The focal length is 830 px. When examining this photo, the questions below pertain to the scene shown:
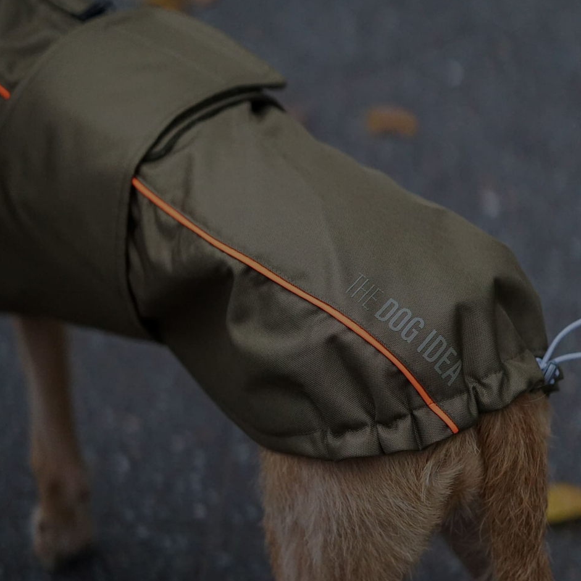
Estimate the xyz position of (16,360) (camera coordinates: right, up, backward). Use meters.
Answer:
(-0.87, -0.22, -2.63)

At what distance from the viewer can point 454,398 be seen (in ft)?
3.81

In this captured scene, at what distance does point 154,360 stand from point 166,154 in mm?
1348

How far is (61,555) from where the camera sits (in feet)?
7.02

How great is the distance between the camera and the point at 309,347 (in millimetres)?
1160

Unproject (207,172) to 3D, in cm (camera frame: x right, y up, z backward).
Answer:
(-13, 19, -131)

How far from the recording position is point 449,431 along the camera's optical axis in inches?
45.7

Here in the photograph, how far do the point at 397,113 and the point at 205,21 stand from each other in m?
0.98

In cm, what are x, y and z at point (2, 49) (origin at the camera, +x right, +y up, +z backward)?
(-53, 44, -151)

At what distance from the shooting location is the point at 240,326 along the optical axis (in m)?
1.22

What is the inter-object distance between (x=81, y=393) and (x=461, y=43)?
2.08m

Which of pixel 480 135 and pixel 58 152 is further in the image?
pixel 480 135

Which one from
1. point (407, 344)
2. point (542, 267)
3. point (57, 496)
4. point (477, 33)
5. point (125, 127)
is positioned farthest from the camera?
point (477, 33)

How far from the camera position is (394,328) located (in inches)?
45.2

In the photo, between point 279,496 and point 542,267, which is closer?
point 279,496

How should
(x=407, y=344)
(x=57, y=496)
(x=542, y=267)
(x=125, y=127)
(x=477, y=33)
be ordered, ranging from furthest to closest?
(x=477, y=33), (x=542, y=267), (x=57, y=496), (x=125, y=127), (x=407, y=344)

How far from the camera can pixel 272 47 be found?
3451 mm

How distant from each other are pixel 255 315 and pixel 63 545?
123 cm

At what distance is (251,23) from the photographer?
3.55 m

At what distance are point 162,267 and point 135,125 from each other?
0.81ft

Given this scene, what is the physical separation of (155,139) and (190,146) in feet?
0.19

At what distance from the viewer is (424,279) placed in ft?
3.85
